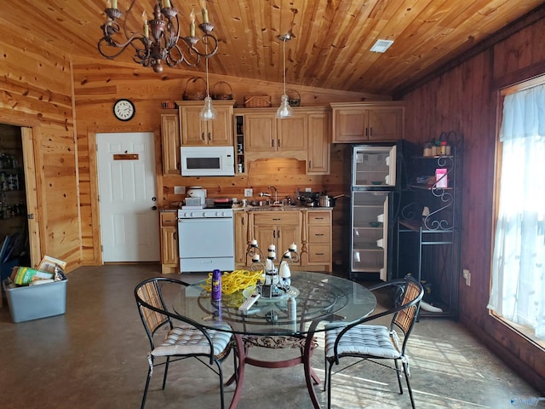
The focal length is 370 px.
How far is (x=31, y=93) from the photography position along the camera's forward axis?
14.7 ft

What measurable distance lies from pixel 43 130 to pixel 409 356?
16.0 feet

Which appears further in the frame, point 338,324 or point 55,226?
point 55,226

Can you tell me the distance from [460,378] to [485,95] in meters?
2.19

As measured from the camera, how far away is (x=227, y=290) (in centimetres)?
235

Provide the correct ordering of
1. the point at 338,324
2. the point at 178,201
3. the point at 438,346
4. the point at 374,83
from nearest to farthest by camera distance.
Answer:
the point at 338,324, the point at 438,346, the point at 374,83, the point at 178,201

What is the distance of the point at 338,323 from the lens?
1.99 metres

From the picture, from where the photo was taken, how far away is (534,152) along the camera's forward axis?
2.55 metres

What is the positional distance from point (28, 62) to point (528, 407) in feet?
18.9

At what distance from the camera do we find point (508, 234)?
2799 mm

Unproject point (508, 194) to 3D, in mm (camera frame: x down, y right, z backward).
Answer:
(-74, 1791, -2820)

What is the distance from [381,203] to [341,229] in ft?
2.96

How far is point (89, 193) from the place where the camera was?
565 centimetres

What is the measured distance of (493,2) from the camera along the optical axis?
2.30 metres

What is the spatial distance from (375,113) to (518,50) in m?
2.30

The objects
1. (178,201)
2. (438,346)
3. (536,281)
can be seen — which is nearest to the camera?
(536,281)

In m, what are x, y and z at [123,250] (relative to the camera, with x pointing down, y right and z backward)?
(0.70, -2.29, -5.73)

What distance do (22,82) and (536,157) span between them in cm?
516

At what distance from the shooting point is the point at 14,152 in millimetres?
4844

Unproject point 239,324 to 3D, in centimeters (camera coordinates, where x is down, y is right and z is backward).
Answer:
(63, -17, -195)

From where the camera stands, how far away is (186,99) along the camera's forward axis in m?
5.32

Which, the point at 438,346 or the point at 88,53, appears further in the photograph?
the point at 88,53
